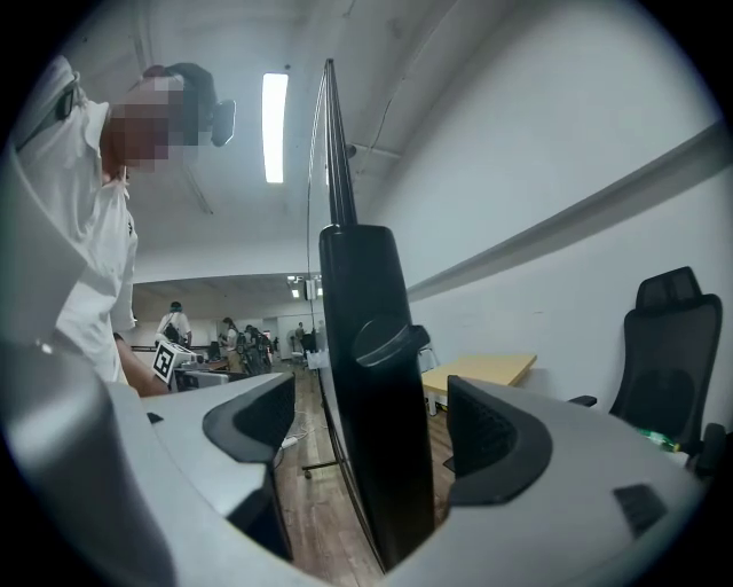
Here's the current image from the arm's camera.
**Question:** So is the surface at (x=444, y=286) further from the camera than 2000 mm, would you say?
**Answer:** Nope.

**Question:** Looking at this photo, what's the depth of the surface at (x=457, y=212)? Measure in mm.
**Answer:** 1274 mm.

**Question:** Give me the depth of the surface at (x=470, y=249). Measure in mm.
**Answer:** 1218 mm.

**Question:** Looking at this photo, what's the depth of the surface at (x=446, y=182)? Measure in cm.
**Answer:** 132.6 cm.

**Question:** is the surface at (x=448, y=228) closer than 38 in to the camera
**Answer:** Nope.

